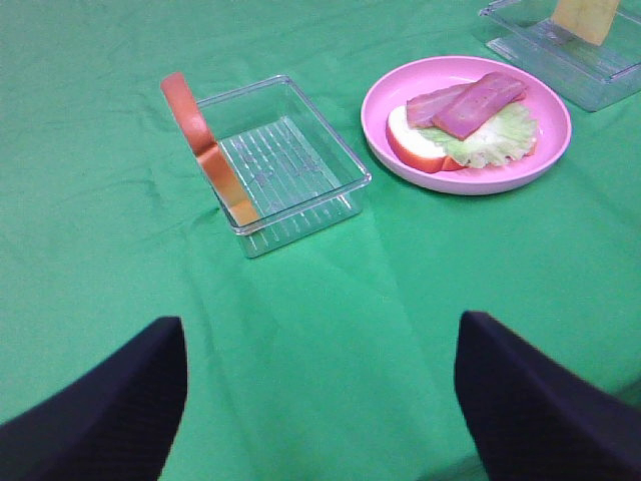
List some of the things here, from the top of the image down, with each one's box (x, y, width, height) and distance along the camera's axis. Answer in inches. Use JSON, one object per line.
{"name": "clear plastic basket", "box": [480, 0, 161, 111], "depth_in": 21.0}
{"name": "pink plate", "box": [361, 56, 211, 139], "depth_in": 22.7}
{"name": "ham slice", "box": [431, 72, 95, 68], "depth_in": 20.4}
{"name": "clear plastic basket", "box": [197, 75, 175, 183], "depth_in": 20.0}
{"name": "ham slice", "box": [406, 83, 64, 45], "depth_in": 20.6}
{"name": "lettuce leaf", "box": [419, 102, 118, 66], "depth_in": 19.6}
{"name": "red and white food slice", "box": [386, 105, 80, 68], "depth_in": 19.8}

